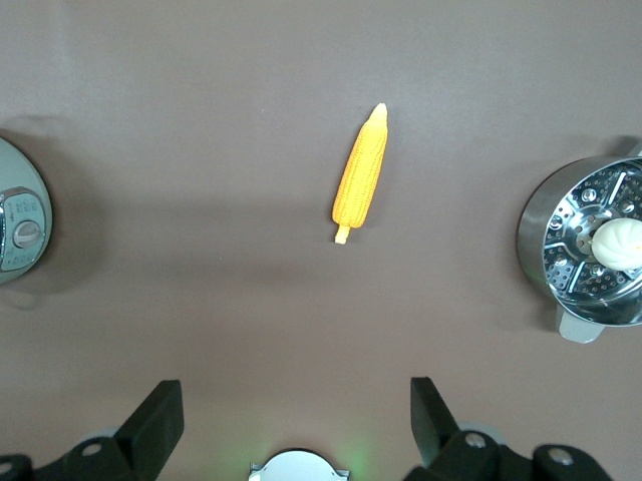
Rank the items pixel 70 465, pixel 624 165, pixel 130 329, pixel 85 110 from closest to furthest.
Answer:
pixel 70 465 < pixel 624 165 < pixel 85 110 < pixel 130 329

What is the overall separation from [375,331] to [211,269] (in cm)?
29.1

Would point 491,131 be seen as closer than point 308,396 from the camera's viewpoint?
Yes

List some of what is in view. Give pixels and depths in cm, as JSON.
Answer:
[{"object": "corn", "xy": [362, 175], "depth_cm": 54.8}]

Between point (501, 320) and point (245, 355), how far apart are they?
0.434m

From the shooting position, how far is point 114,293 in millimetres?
651

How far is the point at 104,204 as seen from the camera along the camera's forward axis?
2.025ft

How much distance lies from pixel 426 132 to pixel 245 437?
2.013ft

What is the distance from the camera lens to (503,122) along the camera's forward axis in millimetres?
567

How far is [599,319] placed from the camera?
556 mm

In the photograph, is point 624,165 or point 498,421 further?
point 498,421

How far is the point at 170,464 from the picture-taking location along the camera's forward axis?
2.384ft

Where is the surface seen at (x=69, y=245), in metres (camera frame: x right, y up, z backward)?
(-0.419, -0.005, -0.635)

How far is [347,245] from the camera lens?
618 millimetres

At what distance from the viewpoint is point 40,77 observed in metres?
0.576

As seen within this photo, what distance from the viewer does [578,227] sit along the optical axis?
55.1 centimetres

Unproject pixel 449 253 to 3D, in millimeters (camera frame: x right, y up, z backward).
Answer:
(200, -17, -615)

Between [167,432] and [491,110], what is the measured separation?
0.585m
